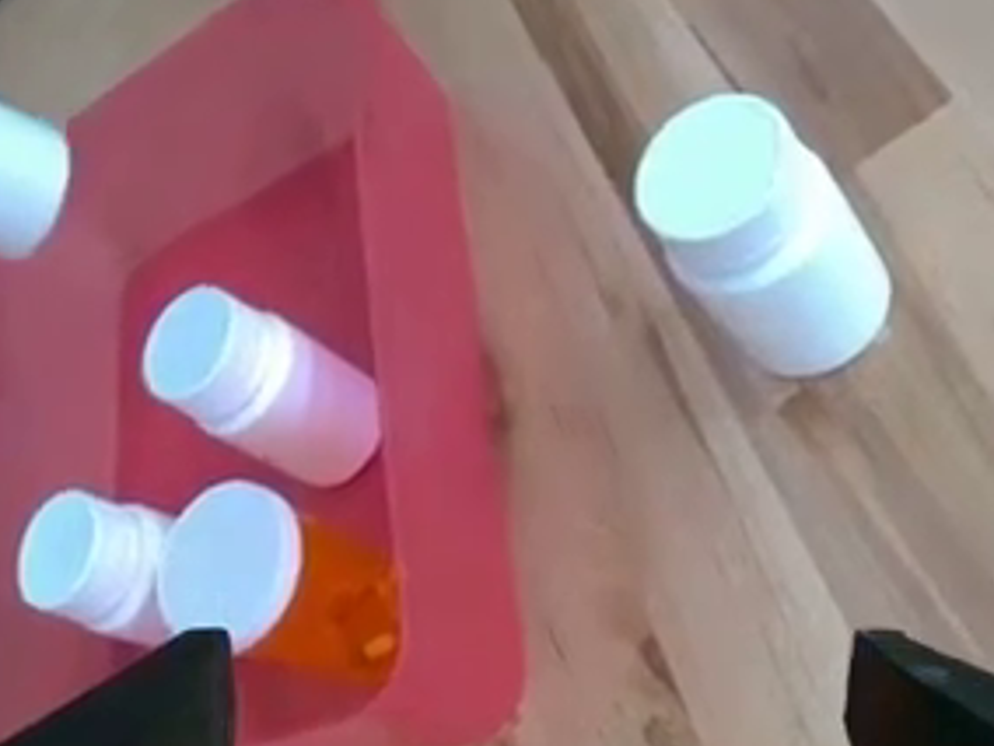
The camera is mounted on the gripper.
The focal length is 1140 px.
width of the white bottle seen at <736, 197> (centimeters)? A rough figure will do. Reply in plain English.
It's about 4 centimetres across.
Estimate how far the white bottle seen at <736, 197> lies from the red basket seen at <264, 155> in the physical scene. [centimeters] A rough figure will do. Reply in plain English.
roughly 25 centimetres
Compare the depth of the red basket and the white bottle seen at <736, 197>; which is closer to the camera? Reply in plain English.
The white bottle, it seems.
